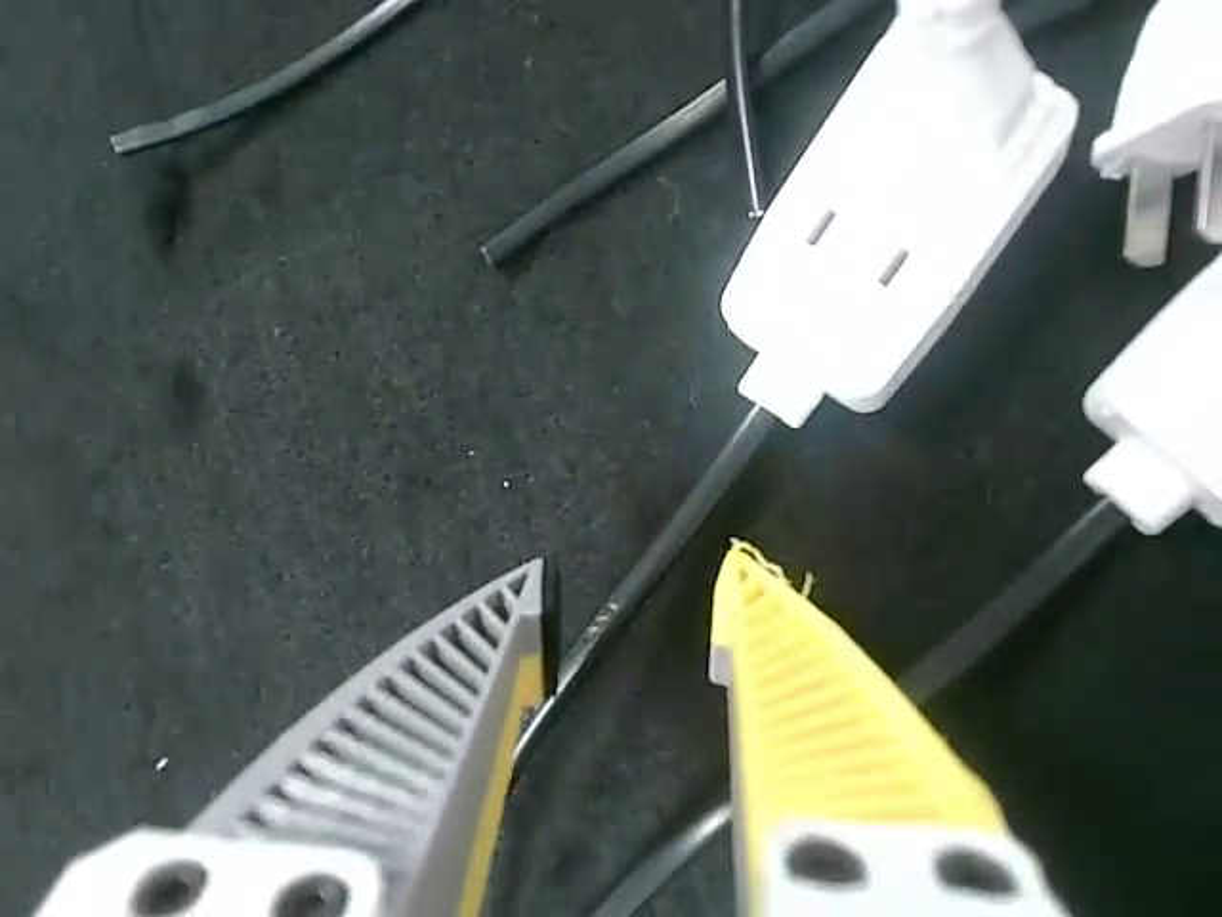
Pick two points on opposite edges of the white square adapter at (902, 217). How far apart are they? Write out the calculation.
Real size: about 3.1 cm
Endpoints: (802, 155), (985, 270)
Apparent size = sqrt((985 - 802)^2 + (270 - 155)^2) = 216 px
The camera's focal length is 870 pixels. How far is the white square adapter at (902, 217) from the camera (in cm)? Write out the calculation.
Depth = focal length * real size / apparent size = 870 * 3.1 / 216 = 12.5 cm
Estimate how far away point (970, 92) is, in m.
0.110
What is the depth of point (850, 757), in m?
0.095
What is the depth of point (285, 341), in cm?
17.8
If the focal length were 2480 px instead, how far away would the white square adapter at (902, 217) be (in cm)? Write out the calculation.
Depth = focal length * real size / apparent size = 2480 * 3.1 / 216 = 35.6 cm
